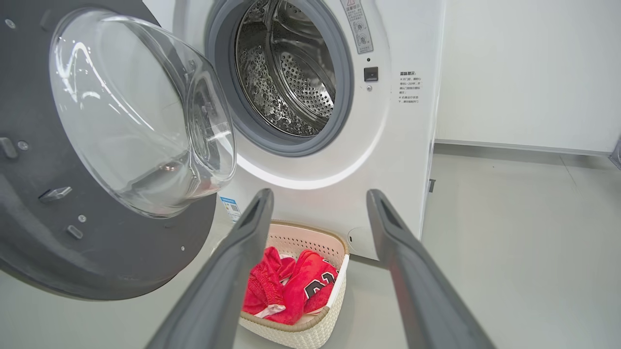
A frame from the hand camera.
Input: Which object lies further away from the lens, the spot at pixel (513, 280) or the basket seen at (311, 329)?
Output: spot at pixel (513, 280)
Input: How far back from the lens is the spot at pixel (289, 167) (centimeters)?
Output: 59.5
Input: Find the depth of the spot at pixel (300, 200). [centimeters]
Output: 62.1
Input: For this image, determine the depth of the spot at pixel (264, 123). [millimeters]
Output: 593
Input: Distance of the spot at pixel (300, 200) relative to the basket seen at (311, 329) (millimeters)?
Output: 301
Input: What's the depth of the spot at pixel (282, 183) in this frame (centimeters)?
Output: 61.5
